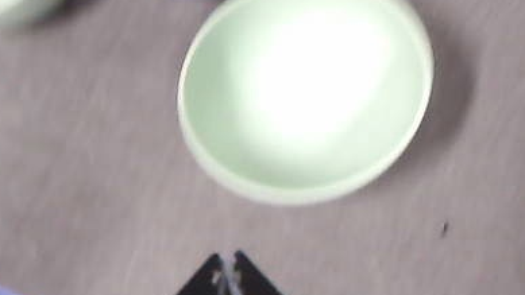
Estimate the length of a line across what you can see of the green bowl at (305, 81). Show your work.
Real size ≈ 14.1 cm
Edge pixels: (178, 85), (432, 85)
Size in pixels = 432 − 178 = 254 px
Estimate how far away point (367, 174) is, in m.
0.298
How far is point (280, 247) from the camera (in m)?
0.355
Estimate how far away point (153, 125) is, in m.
0.408
